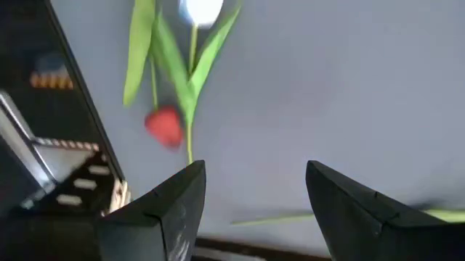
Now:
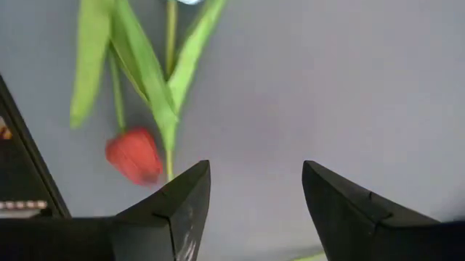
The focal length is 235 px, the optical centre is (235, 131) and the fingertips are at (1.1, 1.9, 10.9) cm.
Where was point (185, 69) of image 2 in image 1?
[203, 69]
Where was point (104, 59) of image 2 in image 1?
[146, 61]
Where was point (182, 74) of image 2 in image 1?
[201, 71]
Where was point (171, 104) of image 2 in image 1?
[191, 92]
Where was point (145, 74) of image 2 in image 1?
[174, 72]
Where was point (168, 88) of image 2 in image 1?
[190, 82]
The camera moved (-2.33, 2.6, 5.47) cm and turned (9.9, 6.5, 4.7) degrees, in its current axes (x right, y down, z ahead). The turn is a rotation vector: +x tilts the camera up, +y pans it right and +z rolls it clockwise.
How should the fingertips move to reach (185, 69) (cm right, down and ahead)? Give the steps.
In image 1: (203, 69)
Lens distortion: small
Without the rotation = (203, 69) rotated by (-9.9, -6.5, -4.7) degrees = (173, 114)
Disparity in y = 114 − 69 = 45 px
Pixels from centre = 114 − 131 = -17 px
Depth = (focal length × move down − pixels from centre × move ahead) ÷ disparity = (235 × 2.6 − (-17) × 5.47) ÷ 45 = (611 − (-92.99)) ÷ 45 = 703.99 ÷ 45 = 15.6 cm
Right of the camera = (x − centre x) × depth ÷ focal length = (185 − 235) × 15.6 ÷ 235 = -3.3 cm
Down from the camera = (y − centre y) × depth ÷ focal length = (69 − 131) × 15.6 ÷ 235 = -4.1 cm
Offset = (right, down, depth) − fingertips = (-3.3, -4.1, 15.6) − (1.1, 1.9, 10.9) = (-4.4, -6.0, 4.7) cm
Would closing now pinch that exact spot? no
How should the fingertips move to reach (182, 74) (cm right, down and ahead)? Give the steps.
In image 1: (201, 71)
Lens distortion: small
Without the rotation = (201, 71) rotated by (-9.9, -6.5, -4.7) degrees = (171, 116)
Disparity in y = 116 − 74 = 42 px
Pixels from centre = 116 − 131 = -15 px
Depth = (focal length × move down − pixels from centre × move ahead) ÷ disparity = (235 × 2.6 − (-15) × 5.47) ÷ 42 = (611 − (-82.05)) ÷ 42 = 693.05 ÷ 42 = 16.5 cm
Right of the camera = (x − centre x) × depth ÷ focal length = (182 − 235) × 16.5 ÷ 235 = -3.7 cm
Down from the camera = (y − centre y) × depth ÷ focal length = (74 − 131) × 16.5 ÷ 235 = -4.0 cm
Offset = (right, down, depth) − fingertips = (-3.7, -4.0, 16.5) − (1.1, 1.9, 10.9) = (-4.8, -5.9, 5.6) cm
Would closing now pinch that exact spot? no
